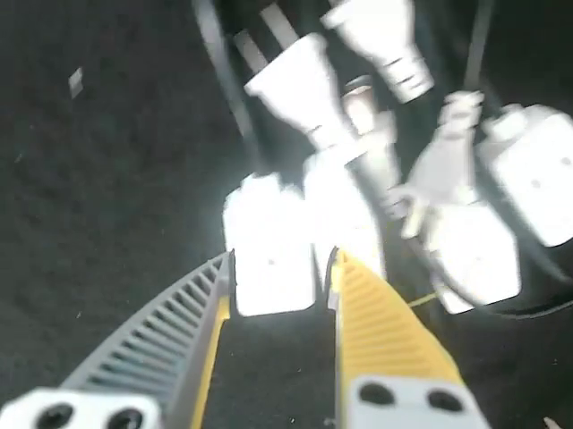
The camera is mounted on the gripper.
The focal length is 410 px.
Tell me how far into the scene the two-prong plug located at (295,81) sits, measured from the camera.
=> around 12.9 cm
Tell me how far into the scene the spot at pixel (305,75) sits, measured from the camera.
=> around 12.9 cm
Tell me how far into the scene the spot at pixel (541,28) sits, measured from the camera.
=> around 13.7 cm
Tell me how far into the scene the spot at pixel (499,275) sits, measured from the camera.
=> around 16.2 cm
